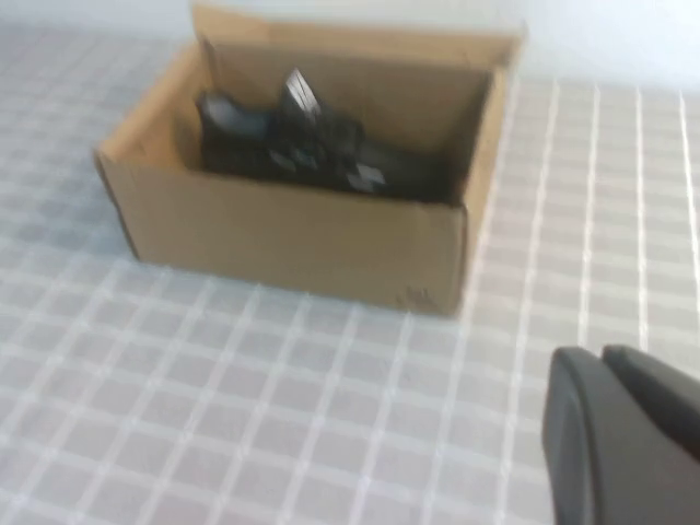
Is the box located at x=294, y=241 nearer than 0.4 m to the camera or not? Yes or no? No
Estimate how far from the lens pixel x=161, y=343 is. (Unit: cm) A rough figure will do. I'd estimate 57 cm.
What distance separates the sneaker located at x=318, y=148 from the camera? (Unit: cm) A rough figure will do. 61 cm, roughly.
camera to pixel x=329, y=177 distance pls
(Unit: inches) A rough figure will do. 24 in, roughly.
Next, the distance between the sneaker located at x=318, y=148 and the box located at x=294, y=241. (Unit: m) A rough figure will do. Around 0.11 m, point to point.
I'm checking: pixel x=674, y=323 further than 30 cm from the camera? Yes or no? Yes
